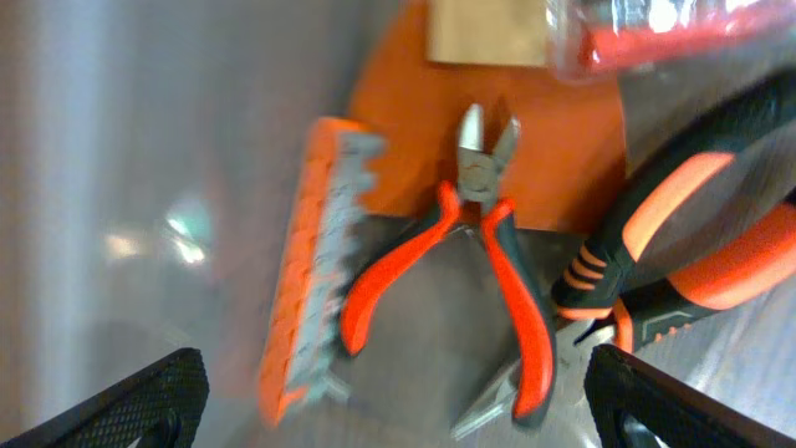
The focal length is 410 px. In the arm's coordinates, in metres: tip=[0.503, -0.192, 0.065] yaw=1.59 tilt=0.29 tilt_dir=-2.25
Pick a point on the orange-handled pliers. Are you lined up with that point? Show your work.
Orange-handled pliers: at (481, 167)
Going straight down, the gripper lands at: (436, 263)
Gap right in the picture: about 0.016 m
Gap up in the picture: about 0.041 m
Picture right, in the arm's axes = (cos(yaw), sin(yaw)) = (cos(1.59), sin(1.59)) = (-0.019, 1.000)
Picture up, in the arm's axes = (-sin(yaw), cos(yaw)) = (-1.000, -0.019)
Move = gap right * picture right + gap up * picture up = 0.016 * (-0.019, 1.000) + 0.041 * (-1.000, -0.019) = (-0.041, 0.015) m
New position = tip + move = (0.503, -0.192) + (-0.041, 0.015) = (0.462, -0.177) m
Length of the move = sqrt((-0.041)^2 + 0.015^2) = 0.044 m
Lined up (within 0.02 m)? 0.044 >= 0.02, so no
